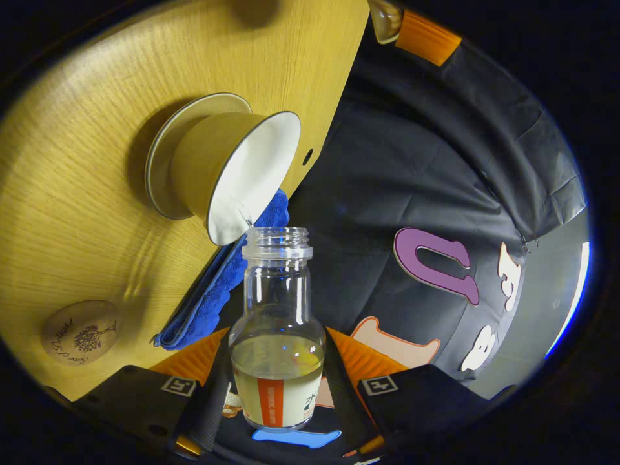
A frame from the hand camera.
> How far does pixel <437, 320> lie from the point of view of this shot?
approximately 19.0 in
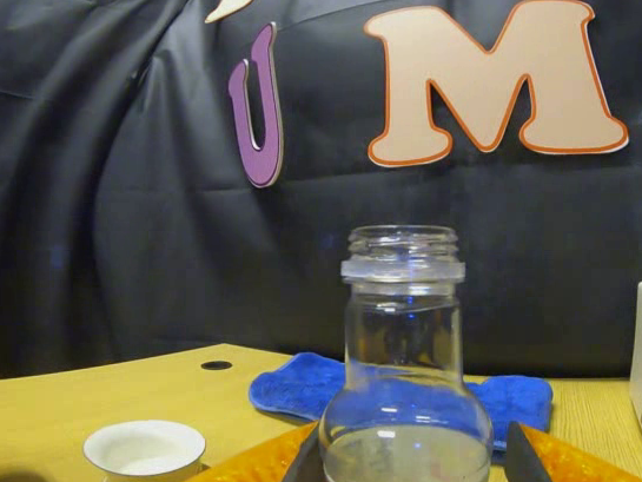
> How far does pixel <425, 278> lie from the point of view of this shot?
approximately 4.0 in
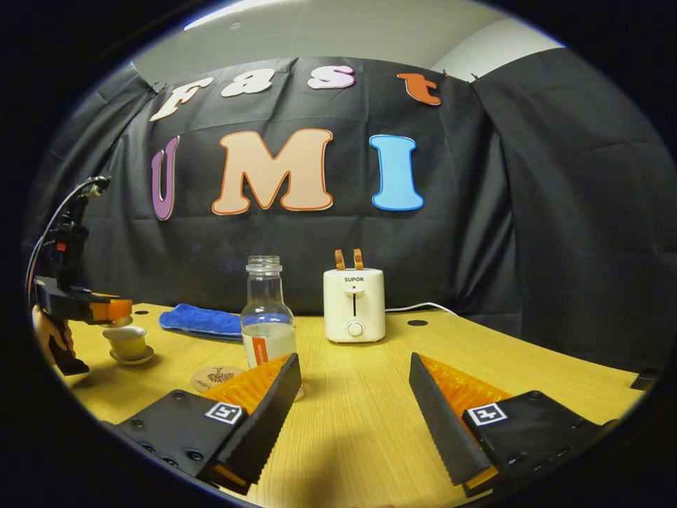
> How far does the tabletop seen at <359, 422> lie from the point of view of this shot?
approximately 6.9 in
